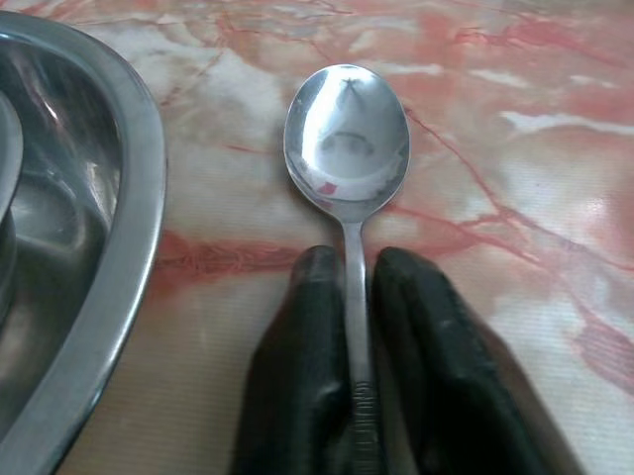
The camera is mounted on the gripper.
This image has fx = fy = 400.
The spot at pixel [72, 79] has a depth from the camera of 96 millimetres.
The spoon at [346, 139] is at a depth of 131 millimetres.
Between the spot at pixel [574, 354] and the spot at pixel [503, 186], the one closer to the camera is the spot at pixel [574, 354].
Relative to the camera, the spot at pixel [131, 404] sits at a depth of 86 millimetres.
